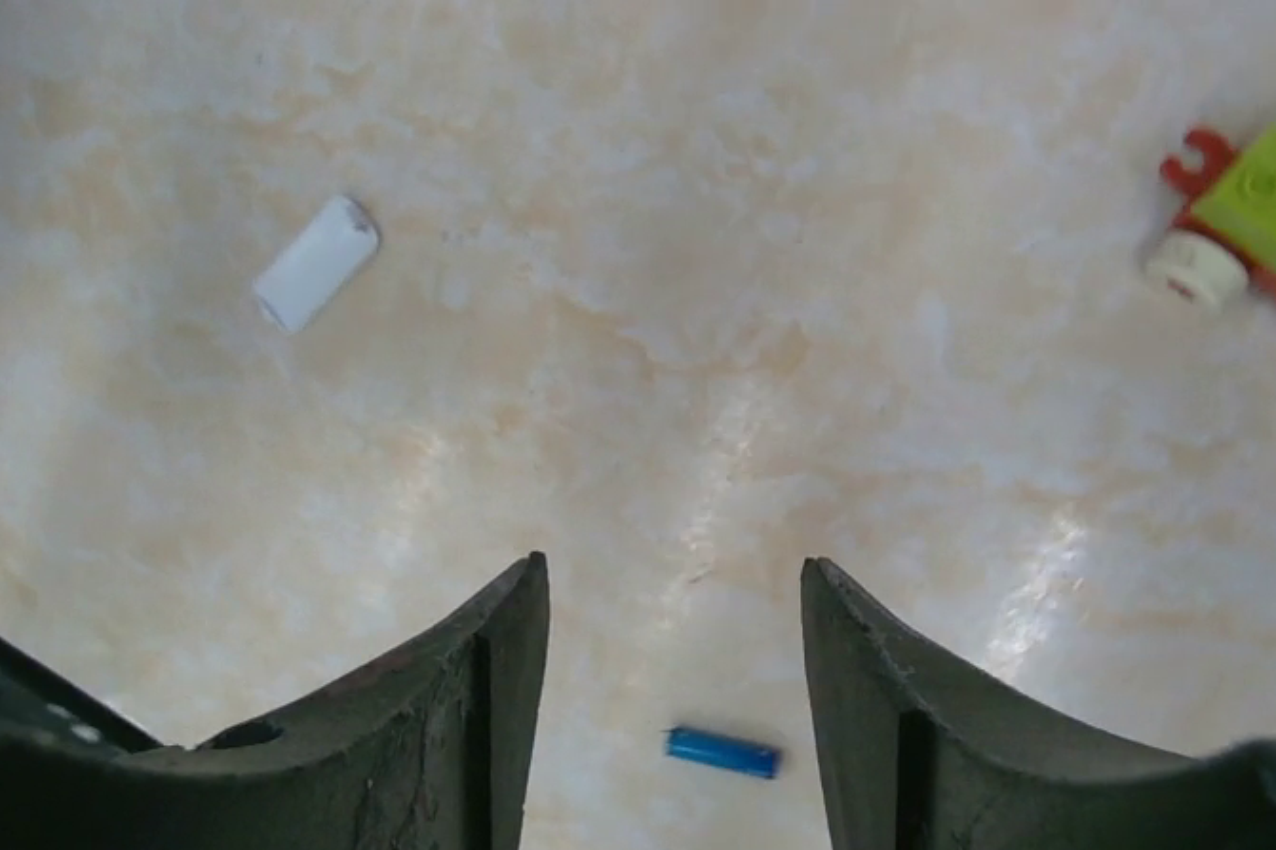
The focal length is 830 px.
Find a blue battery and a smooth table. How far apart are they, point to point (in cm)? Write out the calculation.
Blue battery: pixel (721, 753), depth ≈ 30.7 cm
Smooth table: pixel (689, 381), depth ≈ 31.0 cm
Difference in the image plane ≈ 14.0 cm
Depth difference = 31.0 - 30.7 = 0.3 cm
Total distance = sqrt(difference in the image plane^2 + depth difference^2) = sqrt(14.0^2 + 0.3^2) = 14.0 cm
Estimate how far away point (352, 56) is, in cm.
33.5
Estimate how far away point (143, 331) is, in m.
0.36
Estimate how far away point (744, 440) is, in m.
0.31
